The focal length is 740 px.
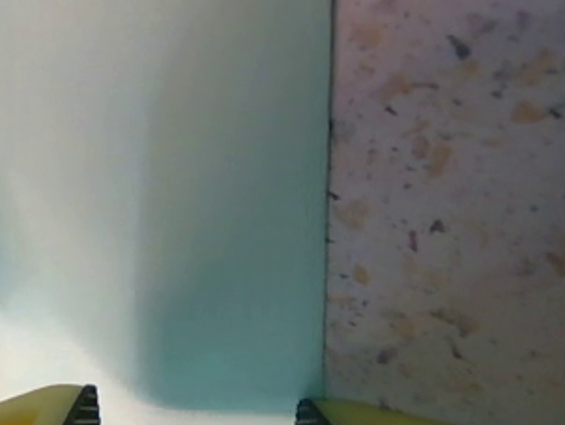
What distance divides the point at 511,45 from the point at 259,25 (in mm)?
25

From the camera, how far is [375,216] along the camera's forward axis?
76mm

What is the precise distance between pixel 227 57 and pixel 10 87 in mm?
41

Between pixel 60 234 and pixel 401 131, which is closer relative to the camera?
pixel 401 131

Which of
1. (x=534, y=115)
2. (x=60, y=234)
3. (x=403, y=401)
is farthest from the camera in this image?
(x=60, y=234)

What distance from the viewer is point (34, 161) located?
0.105 metres

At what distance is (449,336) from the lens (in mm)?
78

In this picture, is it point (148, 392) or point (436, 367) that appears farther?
point (148, 392)

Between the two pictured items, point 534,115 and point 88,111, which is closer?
point 534,115

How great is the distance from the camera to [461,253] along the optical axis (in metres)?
0.073

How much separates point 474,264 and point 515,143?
13 mm

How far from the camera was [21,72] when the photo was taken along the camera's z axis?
9.9cm

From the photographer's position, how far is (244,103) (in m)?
0.079

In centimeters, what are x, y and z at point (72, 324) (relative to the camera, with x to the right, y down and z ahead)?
(-3.4, 1.8, 11.8)

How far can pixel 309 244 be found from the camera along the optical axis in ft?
0.272

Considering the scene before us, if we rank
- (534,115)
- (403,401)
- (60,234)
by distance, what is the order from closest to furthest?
1. (534,115)
2. (403,401)
3. (60,234)

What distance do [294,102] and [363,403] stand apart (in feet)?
0.118

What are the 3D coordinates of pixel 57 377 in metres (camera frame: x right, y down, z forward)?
(-0.040, 0.029, 0.127)

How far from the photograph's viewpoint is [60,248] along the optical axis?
0.363 feet

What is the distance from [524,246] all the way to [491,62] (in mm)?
17

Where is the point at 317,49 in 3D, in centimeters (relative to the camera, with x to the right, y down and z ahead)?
(0.3, -1.6, 7.1)

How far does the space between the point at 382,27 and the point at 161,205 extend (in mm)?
40

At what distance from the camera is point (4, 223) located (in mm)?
117
